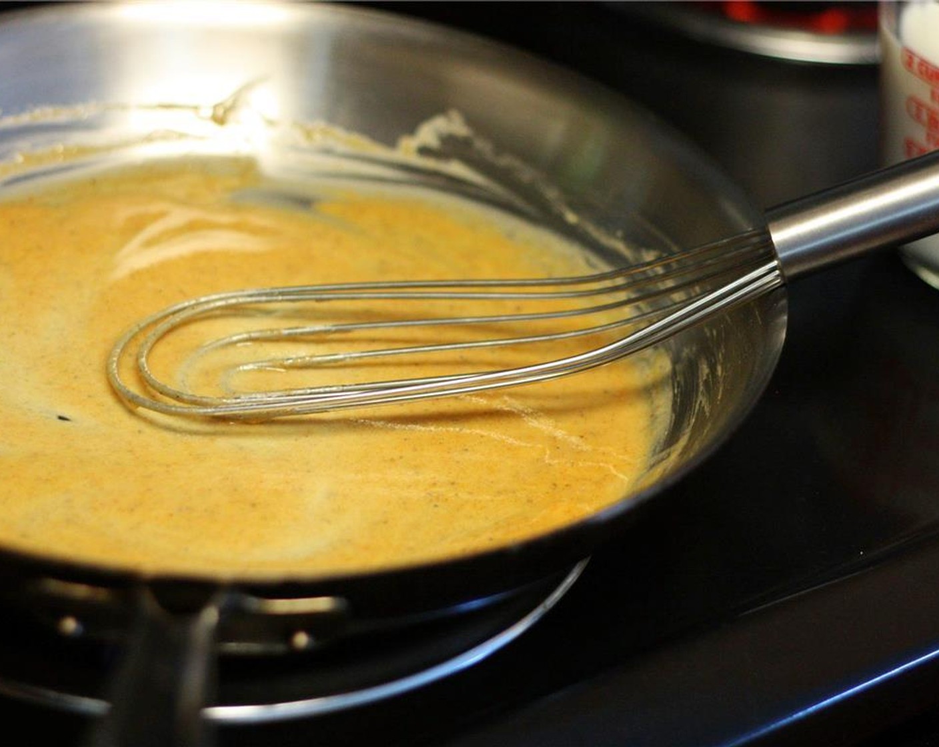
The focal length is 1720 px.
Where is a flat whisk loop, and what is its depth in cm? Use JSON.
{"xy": [506, 330], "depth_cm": 44.0}
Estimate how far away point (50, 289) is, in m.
0.437
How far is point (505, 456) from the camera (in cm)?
39.3
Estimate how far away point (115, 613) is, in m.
0.301
